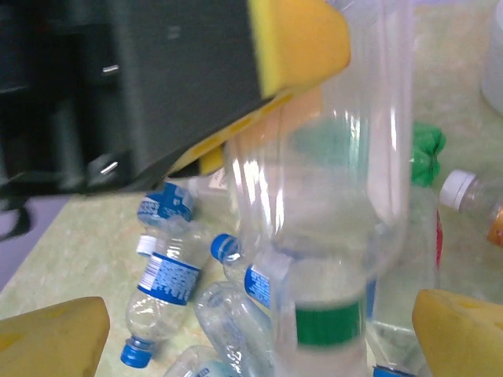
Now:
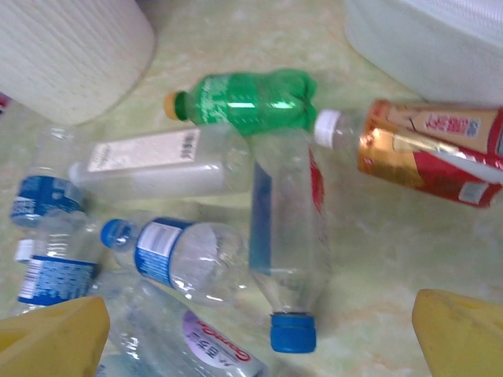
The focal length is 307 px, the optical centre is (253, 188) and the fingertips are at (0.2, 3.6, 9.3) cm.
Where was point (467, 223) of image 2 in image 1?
out of view
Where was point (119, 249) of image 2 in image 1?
[229, 264]
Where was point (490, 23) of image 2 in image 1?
out of view
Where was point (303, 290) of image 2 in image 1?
[413, 352]
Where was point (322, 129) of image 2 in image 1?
[452, 190]
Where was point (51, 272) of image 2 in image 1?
[168, 271]
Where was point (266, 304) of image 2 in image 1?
[370, 354]
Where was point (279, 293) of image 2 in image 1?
[384, 346]
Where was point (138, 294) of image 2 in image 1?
[237, 308]
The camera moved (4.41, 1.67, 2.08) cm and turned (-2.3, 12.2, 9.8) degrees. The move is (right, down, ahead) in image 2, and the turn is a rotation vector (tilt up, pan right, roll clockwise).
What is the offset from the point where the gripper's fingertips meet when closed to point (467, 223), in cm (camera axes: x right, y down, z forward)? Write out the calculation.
Match in image 1: out of view, so can't triangulate
Depth by eye ~ 21.6 cm
Right of the camera ~ 15.3 cm
Down from the camera ~ 2.5 cm
From the fingertips = (right, down, depth) - fingertips = (15.3, 2.5, 21.6) - (0.2, 3.6, 9.3) = (15.1, -1.1, 12.3) cm
Between the fingers? no
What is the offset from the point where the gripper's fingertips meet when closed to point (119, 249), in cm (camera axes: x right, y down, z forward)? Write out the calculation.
Match in image 1: (229, 264)
Lens distortion: small
Without the rotation = (229, 264) rotated by (2.3, -12.2, -9.8) degrees = (175, 262)
Disparity in x = 175 - 119 = 56 px
Pixels from centre = 175 - 253 = -78 px
Depth = (focal length * move right - pixels from centre * move ahead) / disparity = (307 * 4.41 - (-78) * 2.08) / 56 = (1353.87 - (-162.24)) / 56 = 1516.11 / 56 = 27.1 cm
Right of the camera = (x - centre x) * depth / focal length = (119 - 253) * 27.1 / 307 = -11.8 cm
Down from the camera = (y - centre y) * depth / focal length = (249 - 188) * 27.1 / 307 = 5.4 cm
From the fingertips = (right, down, depth) - fingertips = (-11.8, 5.4, 27.1) - (0.2, 3.6, 9.3) = (-12.0, 1.8, 17.8) cm
Between the fingers? no
